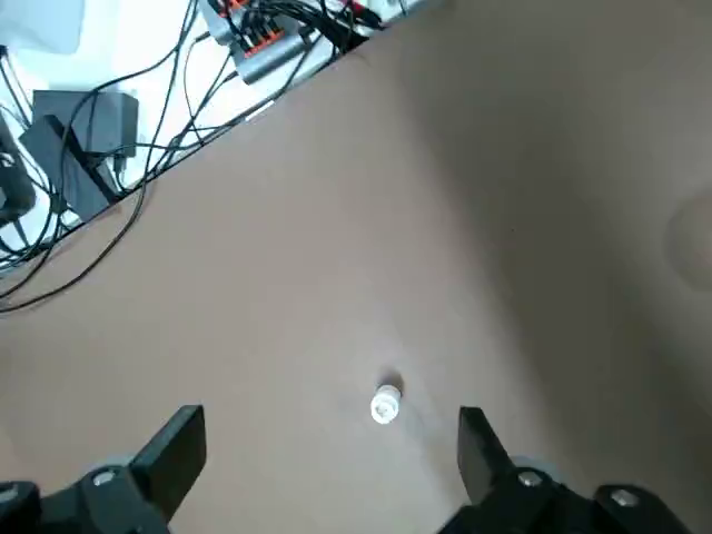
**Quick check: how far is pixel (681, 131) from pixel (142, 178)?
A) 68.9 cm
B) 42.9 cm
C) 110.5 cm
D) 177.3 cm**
A)

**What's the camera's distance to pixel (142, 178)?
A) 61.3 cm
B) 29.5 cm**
A)

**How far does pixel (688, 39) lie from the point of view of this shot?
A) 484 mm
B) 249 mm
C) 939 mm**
A)

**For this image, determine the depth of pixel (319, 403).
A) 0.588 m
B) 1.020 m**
A)

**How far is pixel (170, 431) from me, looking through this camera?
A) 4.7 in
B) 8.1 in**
A)

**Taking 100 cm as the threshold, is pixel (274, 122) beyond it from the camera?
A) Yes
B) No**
B)

